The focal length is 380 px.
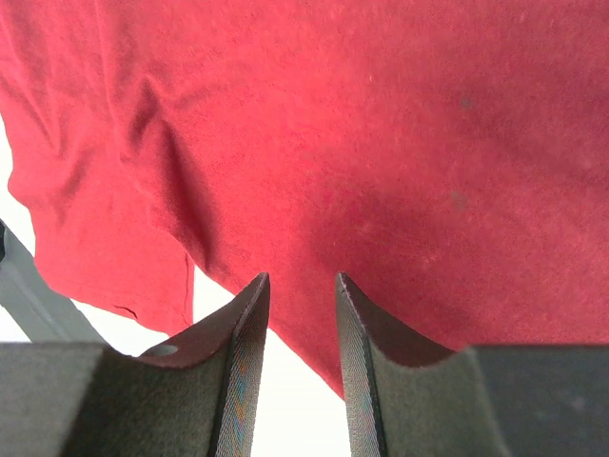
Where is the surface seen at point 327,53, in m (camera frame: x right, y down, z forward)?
(0.009, -0.069, 0.144)

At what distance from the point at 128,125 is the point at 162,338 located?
14.6 cm

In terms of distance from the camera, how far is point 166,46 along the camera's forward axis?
0.183 meters

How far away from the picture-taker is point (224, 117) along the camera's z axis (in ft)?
0.595

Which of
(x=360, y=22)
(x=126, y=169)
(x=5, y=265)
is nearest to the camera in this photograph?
(x=360, y=22)

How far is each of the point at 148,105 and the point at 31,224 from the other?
199 millimetres

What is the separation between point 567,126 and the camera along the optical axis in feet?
0.375

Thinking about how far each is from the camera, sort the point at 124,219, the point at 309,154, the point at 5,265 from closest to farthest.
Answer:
the point at 309,154 < the point at 124,219 < the point at 5,265

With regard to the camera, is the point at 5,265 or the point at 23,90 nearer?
the point at 23,90

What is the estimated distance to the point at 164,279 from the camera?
24.1 centimetres

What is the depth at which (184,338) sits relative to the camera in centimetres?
8.3

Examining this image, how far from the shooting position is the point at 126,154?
212 millimetres

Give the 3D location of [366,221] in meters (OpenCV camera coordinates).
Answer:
(0.026, -0.005, 0.157)

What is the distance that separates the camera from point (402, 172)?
0.473 ft

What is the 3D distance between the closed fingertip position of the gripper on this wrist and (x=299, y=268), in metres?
0.033

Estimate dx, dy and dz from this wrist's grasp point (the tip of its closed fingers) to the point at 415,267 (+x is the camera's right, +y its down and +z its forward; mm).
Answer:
(46, -5, 3)

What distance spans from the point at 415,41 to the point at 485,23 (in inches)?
0.87

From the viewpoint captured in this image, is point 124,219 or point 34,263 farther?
point 34,263

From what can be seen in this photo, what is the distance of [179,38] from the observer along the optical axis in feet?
0.581

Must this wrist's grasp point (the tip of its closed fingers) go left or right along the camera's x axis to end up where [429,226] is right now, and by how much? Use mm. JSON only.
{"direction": "right", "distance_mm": 50}

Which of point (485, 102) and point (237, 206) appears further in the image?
point (237, 206)

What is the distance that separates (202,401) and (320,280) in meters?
0.126

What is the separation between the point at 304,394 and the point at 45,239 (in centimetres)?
24.8

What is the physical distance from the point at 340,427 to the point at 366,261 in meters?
0.099

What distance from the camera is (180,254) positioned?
8.83 inches

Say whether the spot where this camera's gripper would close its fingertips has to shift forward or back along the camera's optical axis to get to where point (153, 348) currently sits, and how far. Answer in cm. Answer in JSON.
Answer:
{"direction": "back", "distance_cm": 7.5}

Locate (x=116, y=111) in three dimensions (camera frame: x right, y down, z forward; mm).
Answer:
(-106, -68, 208)
